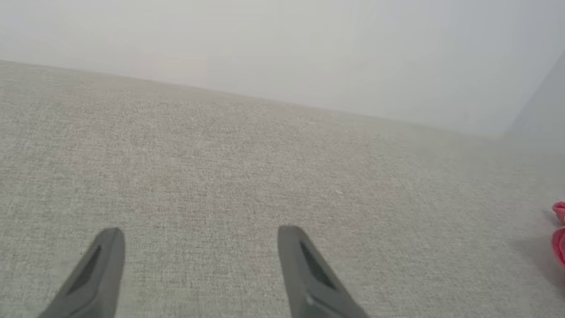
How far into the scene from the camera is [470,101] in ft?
2.409

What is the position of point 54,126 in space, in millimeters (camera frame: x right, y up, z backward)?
(-151, 23, -240)

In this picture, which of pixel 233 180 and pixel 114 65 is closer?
pixel 233 180

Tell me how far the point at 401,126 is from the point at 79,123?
1.016 ft

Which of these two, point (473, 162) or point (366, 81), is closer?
point (473, 162)

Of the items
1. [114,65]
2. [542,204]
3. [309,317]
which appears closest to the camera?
[309,317]

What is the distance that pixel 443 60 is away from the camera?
67.2 centimetres

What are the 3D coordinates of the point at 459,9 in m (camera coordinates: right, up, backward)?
(0.256, 0.218, -0.626)

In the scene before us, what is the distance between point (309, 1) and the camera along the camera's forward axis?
558mm

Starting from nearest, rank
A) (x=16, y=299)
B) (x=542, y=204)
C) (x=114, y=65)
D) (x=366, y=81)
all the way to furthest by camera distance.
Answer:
(x=16, y=299)
(x=542, y=204)
(x=114, y=65)
(x=366, y=81)

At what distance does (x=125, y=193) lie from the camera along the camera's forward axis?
205mm

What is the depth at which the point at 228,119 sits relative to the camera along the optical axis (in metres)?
0.320

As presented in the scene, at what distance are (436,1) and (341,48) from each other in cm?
14.5

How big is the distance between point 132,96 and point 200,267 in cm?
19.2

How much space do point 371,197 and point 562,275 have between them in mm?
123

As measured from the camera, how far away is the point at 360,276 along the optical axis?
208 mm

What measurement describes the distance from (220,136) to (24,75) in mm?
187

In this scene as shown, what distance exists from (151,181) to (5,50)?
0.425 m

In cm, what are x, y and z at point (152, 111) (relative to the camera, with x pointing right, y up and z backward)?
(-10.0, 3.8, -29.6)

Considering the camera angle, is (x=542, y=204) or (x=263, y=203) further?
(x=542, y=204)

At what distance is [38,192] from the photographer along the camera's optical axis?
187 mm

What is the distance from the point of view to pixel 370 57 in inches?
24.91

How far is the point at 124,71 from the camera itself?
0.535 metres
